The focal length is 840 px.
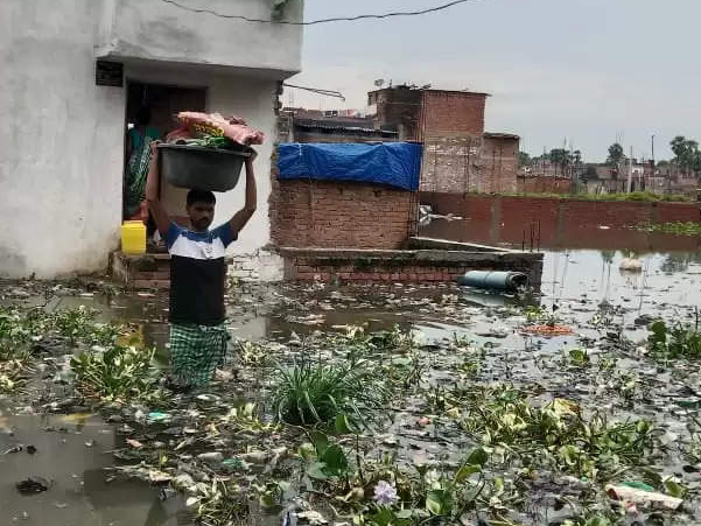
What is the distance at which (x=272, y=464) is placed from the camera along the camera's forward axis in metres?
3.99

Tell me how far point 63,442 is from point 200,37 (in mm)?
7392

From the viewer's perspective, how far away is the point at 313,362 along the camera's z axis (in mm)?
5993

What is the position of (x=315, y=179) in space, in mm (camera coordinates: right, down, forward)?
(-542, -1286, 12847)

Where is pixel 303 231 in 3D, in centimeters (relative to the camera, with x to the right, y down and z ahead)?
(-73, -49, 1298)

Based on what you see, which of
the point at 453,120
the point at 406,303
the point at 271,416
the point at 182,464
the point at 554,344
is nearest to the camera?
the point at 182,464

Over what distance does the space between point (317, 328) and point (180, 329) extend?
304 centimetres

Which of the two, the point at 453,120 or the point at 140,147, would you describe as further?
the point at 453,120

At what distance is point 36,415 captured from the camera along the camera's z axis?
4.60 meters

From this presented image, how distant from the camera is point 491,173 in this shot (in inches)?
1729

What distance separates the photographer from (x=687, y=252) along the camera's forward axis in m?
22.0

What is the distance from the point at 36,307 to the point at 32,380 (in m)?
2.79

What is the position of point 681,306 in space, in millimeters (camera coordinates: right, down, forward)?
(4179, 546, 11043)

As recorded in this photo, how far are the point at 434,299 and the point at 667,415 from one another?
5392 mm

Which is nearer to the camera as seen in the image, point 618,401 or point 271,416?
point 271,416

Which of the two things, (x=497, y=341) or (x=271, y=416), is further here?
(x=497, y=341)

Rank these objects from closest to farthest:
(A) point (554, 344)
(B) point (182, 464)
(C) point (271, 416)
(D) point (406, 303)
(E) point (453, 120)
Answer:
(B) point (182, 464) < (C) point (271, 416) < (A) point (554, 344) < (D) point (406, 303) < (E) point (453, 120)

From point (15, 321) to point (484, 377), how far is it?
3.67 meters

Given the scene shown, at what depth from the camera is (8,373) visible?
531 centimetres

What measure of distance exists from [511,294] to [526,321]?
255cm

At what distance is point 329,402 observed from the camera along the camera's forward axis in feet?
15.2

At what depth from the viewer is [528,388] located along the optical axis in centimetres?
588

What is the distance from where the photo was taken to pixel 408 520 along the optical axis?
3.17 m
